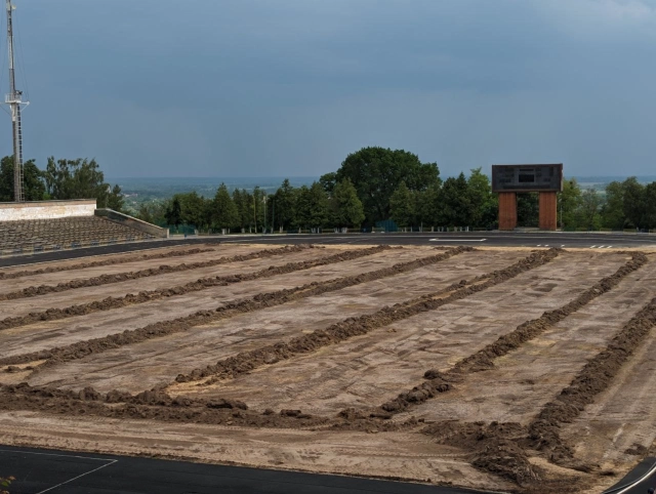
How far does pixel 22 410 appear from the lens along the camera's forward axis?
19.7m

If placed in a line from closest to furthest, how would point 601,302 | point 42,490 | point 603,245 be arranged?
point 42,490 < point 601,302 < point 603,245

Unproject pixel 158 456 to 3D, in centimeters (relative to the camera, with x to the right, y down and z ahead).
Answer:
(-300, 370, 1593)

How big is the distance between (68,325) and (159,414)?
1485cm

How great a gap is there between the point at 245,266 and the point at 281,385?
32179mm

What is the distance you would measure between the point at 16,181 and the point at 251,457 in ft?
205

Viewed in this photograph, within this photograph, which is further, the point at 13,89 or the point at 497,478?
the point at 13,89

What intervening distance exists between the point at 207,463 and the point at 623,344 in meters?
15.4

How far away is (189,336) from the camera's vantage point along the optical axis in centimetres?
2992

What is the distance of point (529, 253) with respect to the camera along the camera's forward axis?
59.2 metres

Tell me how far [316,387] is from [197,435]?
519cm

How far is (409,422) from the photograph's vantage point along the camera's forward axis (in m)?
18.4

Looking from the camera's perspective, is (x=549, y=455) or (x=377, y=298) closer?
(x=549, y=455)

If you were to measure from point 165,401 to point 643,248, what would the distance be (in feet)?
161

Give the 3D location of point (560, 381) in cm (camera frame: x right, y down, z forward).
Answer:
(575, 334, 2231)

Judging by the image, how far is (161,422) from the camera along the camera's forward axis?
60.7 ft

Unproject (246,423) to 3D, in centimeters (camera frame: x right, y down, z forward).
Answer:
(-165, 358, 1827)

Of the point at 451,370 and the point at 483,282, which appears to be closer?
the point at 451,370

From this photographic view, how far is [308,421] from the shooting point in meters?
18.5

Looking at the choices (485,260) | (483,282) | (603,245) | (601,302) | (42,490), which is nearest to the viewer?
(42,490)

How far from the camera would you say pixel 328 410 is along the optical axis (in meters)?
19.9

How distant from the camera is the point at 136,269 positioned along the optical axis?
174ft

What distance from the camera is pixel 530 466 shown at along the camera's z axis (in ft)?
48.5
